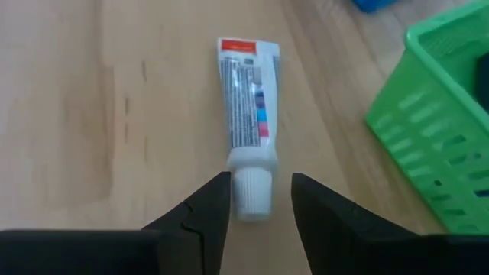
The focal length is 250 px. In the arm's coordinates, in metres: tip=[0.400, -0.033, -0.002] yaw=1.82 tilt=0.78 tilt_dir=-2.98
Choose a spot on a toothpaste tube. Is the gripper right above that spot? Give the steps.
Toothpaste tube: at (246, 168)
Going straight down, the gripper lands at: (266, 182)
Gap right in the picture ≈ -0.011 m
Gap up in the picture ≈ 0.003 m
Picture right, in the arm's axes = (cos(yaw), sin(yaw)) = (cos(1.82), sin(1.82)) = (-0.247, 0.969)
Picture up, in the arm's axes = (-sin(yaw), cos(yaw)) = (-0.969, -0.247)
Move = gap right × picture right + gap up × picture up = -0.011 × (-0.247, 0.969) + 0.003 × (-0.969, -0.247) = (0.000, -0.011) m
Goal = tip + move = (0.400, -0.033) + (0.000, -0.011) = (0.400, -0.044) m
Length of the move = √(0.000² + (-0.011)²) = 0.011 m
Lined up (within 0.02 m)? 0.011 < 0.02, so yes
